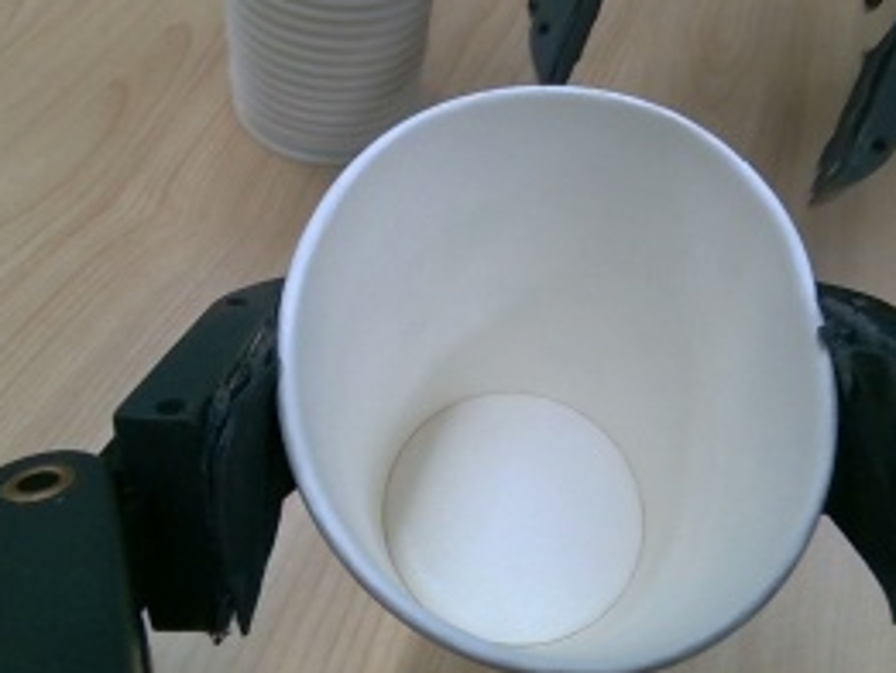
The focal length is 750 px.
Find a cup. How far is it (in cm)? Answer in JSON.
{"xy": [561, 396], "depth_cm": 13.9}
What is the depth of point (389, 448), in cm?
12.9
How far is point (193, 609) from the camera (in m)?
0.07
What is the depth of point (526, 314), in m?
0.12
